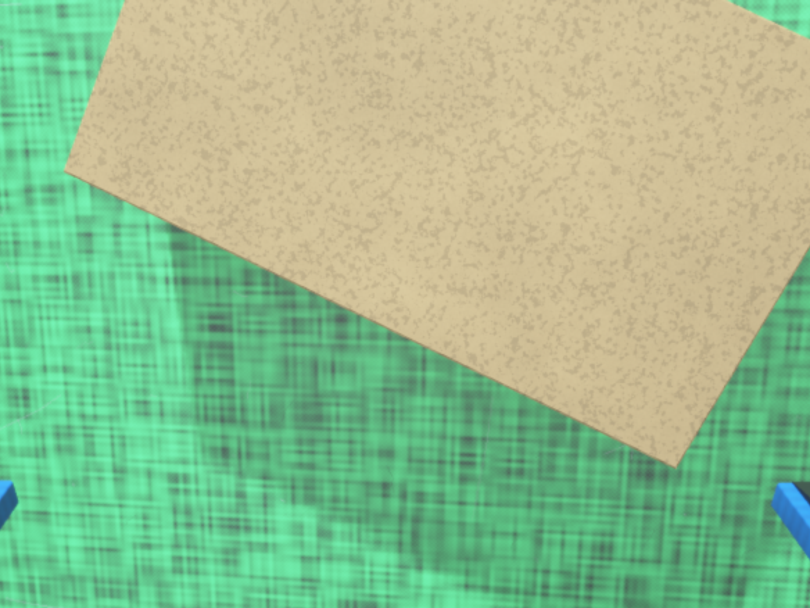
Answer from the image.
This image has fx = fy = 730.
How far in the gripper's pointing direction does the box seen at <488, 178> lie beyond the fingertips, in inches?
5.2 in.

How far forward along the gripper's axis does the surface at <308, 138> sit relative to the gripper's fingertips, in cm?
14.1 cm.

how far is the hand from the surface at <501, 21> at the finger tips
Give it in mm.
157 mm.

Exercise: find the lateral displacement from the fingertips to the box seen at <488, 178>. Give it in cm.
2.9 cm to the right.

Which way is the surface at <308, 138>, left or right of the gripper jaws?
Left.

